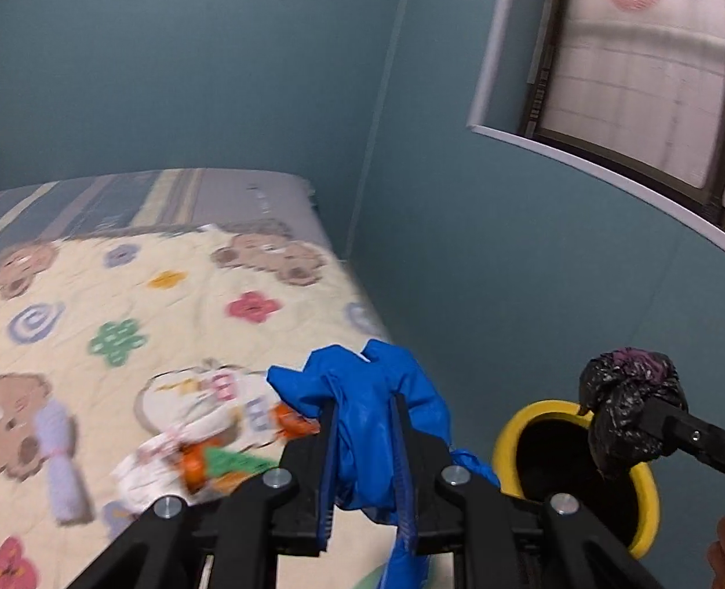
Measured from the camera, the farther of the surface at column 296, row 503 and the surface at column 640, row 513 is the surface at column 640, row 513.
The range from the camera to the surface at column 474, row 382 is 90.0 centimeters.
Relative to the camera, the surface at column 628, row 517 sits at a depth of 32.0 centimeters.
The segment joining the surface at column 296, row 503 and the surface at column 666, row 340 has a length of 60.6 centimeters.
